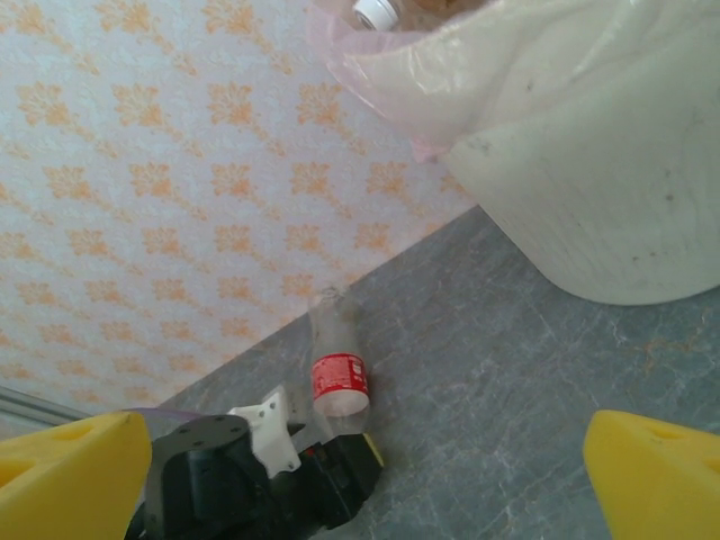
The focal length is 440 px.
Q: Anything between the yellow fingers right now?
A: No, the yellow fingers are wide apart and not gripping anything.
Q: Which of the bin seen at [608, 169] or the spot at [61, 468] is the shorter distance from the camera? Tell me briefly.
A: The spot at [61, 468], by the look of it.
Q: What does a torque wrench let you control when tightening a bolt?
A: The torque applied
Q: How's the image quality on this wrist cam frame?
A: Dim, soft and a bit grainy
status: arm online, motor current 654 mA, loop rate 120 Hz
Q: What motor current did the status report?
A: 654 mA
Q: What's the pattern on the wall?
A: The wall has rows of orange floral motifs on a pale background.
